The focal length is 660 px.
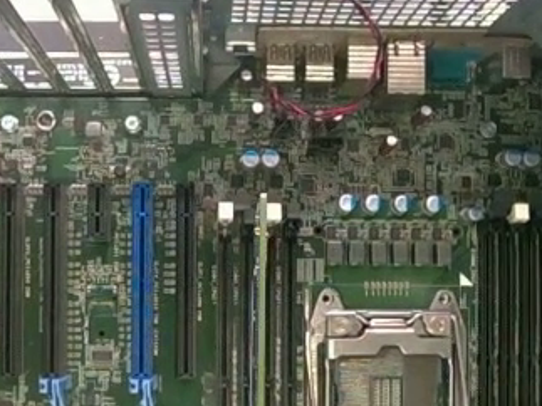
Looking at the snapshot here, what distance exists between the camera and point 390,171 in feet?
1.070

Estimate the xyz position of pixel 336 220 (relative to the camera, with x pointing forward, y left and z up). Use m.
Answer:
(0.320, -0.031, -0.009)

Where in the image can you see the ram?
[260, 381]

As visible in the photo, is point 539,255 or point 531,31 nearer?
point 531,31

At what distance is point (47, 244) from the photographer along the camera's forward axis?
0.304 meters

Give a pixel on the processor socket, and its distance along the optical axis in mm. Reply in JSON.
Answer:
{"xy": [386, 388], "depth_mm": 309}

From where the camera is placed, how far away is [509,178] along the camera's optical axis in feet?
1.086

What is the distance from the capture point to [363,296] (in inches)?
12.43

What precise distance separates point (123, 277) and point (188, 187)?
0.053m

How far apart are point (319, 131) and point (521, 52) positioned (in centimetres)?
9.6

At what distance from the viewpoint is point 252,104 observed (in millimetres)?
323

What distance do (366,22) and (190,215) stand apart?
0.372 feet

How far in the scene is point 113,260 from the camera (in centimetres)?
30.7

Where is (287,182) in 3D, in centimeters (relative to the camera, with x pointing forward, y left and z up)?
(32.0, -0.8, 0.9)

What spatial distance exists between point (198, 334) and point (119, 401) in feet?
0.160

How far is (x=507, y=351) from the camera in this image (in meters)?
0.316

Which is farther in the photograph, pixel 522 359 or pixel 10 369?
pixel 522 359

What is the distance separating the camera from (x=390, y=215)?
1.056 feet

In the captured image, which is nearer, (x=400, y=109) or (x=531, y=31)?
(x=531, y=31)
